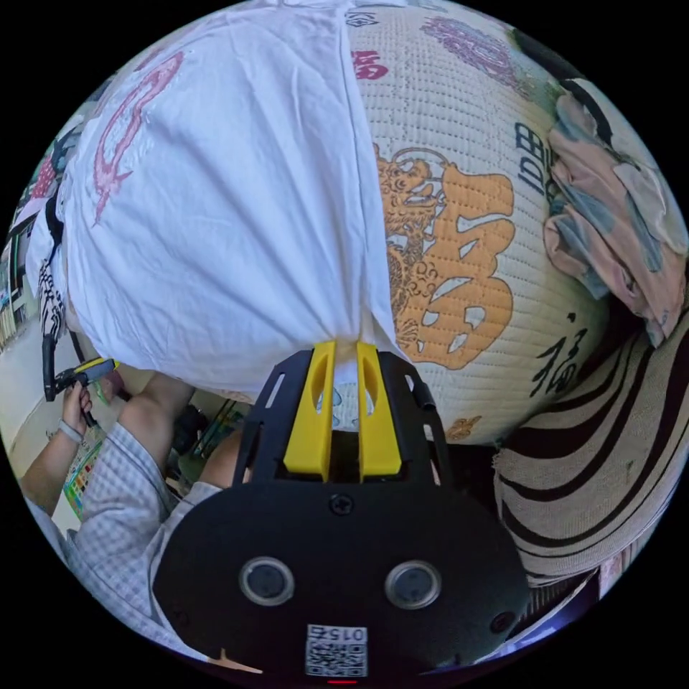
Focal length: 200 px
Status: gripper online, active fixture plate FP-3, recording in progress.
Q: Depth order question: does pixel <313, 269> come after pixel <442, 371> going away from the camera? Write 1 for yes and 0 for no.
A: 0
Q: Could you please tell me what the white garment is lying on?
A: The white garment is lying on a cream quilted cover.
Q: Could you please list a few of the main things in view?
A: Gripper, white garment, quilted cover, striped fabric, person's legs
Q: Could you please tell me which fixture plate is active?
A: FP-3
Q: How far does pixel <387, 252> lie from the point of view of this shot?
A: 4.5 inches
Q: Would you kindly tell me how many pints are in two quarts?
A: Four pints
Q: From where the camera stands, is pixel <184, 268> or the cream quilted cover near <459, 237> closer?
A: The cream quilted cover near <459, 237>
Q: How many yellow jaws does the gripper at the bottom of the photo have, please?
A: Two
